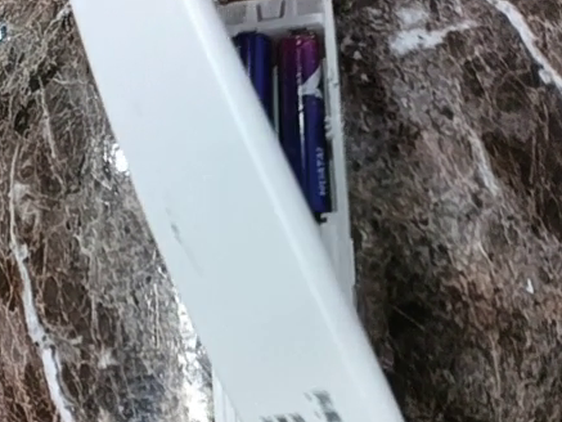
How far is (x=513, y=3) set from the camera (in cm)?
11.3

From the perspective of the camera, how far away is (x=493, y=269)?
9.8 cm

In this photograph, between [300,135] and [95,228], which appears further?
[95,228]

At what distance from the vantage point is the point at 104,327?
0.114 m

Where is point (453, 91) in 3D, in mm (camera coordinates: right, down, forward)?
(46, -33, 110)

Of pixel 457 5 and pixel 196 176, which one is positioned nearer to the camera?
pixel 196 176

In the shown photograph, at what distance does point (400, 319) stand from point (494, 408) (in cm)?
3.3

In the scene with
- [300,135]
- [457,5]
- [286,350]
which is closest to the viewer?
[286,350]

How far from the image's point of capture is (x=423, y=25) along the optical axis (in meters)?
0.116

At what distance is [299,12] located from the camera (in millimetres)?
98

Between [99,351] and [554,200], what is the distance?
0.129 m

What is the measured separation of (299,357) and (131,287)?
70 millimetres

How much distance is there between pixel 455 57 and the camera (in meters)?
0.112

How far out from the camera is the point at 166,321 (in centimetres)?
11.1

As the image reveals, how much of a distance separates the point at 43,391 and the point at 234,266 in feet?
0.311

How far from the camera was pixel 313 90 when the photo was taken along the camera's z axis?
9.4 cm

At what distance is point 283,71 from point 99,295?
0.078m

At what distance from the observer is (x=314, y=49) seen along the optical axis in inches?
3.74

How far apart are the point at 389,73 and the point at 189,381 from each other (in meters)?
0.097

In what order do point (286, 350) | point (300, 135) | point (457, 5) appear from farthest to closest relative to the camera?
1. point (457, 5)
2. point (300, 135)
3. point (286, 350)

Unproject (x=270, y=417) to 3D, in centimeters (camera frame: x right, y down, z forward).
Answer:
(-0.2, 3.3, 6.5)

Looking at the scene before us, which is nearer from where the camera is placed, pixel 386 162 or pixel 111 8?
pixel 111 8

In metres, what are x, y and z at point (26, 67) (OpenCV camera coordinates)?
(-0.097, -0.055, 0.144)
